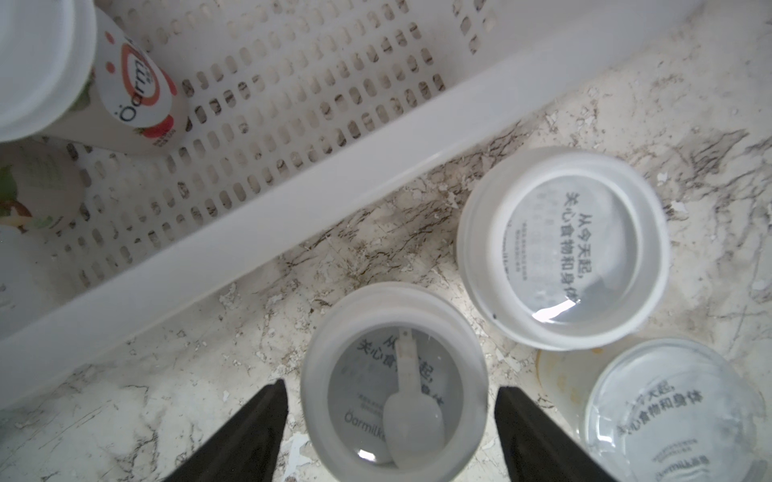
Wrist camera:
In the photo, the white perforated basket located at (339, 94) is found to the left of the gripper.
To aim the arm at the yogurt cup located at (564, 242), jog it 59 mm right and 48 mm up.
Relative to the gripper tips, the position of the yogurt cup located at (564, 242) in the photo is higher.
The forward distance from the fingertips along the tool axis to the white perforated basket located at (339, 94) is 123 mm.
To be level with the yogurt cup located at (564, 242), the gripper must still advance 20 mm.
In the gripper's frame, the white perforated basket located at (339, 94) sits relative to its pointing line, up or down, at 91 mm up.
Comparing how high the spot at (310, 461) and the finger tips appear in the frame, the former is lower.
